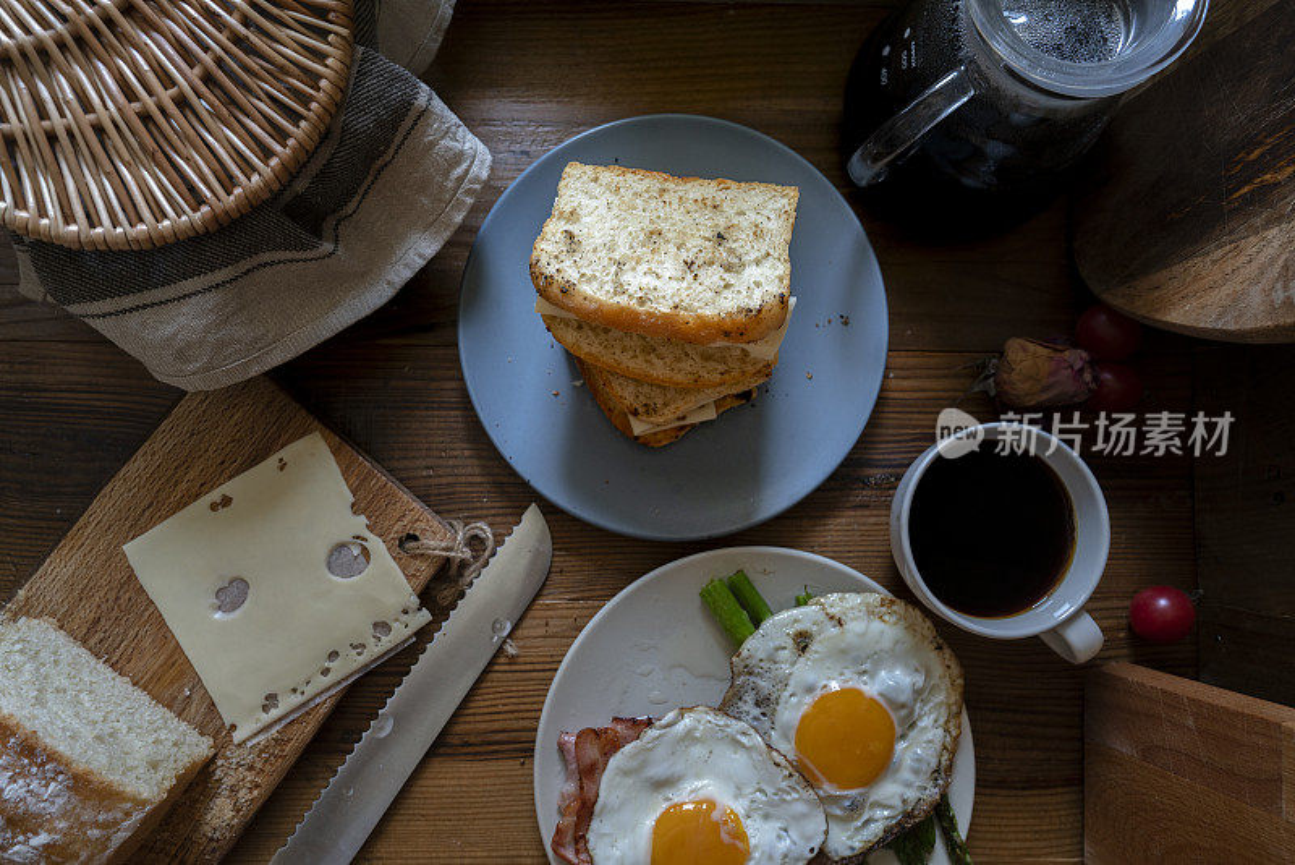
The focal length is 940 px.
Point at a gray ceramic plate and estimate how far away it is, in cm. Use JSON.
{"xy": [711, 452], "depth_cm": 47.2}
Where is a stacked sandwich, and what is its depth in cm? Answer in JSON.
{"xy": [667, 292], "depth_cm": 42.7}
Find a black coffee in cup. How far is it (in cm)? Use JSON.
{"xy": [991, 532], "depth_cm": 46.1}
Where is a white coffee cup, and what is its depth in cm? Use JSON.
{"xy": [1067, 588], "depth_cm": 44.7}
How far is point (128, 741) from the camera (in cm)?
44.7
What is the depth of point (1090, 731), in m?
0.491
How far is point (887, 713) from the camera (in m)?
0.446
